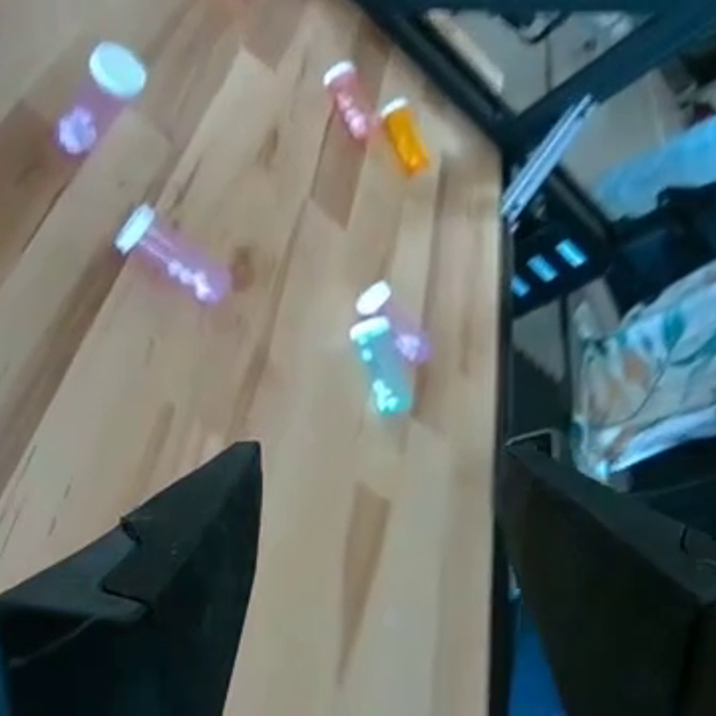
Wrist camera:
Suppose another picture is butted against this photo's right edge. Is the white cap at pixel column 116, row 68 nearer that shared border than the opposite edge?
(A) no
(B) yes
Answer:
A
If you read the image row by row starting at the bottom edge, which of the white cap at pixel column 116, row 68 or the pink bottle at pixel column 146, row 237 comes up first?
(A) the white cap
(B) the pink bottle
Answer:
B
Turn this photo 90° to the right: does the pink-purple bottle at pixel column 376, row 305 end up below or above the pink bottle at pixel column 146, row 237?
(A) above
(B) below
Answer:
B
If some code reports x(the pink-purple bottle at pixel column 376, row 305) < x(the pink bottle at pixel column 146, row 237) for this photo, which way across the image, right or left, does its x-axis run?
(A) left
(B) right
Answer:
A
Were the white cap at pixel column 116, row 68 moved across to the gripper's other side, would it appear right of the gripper in the image?
(A) yes
(B) no
Answer:
A
With image rows numbered from the top starting at zero, is the row number of the white cap at pixel column 116, row 68 smaller than that of the pink-purple bottle at pixel column 376, row 305?
(A) no
(B) yes
Answer:
B
